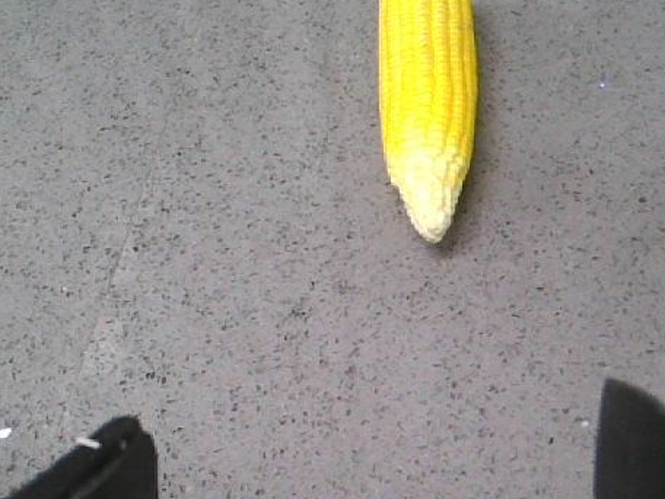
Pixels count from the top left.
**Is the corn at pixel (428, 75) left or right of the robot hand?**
right

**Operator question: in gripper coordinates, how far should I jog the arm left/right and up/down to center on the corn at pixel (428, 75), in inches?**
right 0.9, up 1.5

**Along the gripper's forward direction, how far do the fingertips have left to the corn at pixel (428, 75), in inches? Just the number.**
9.3

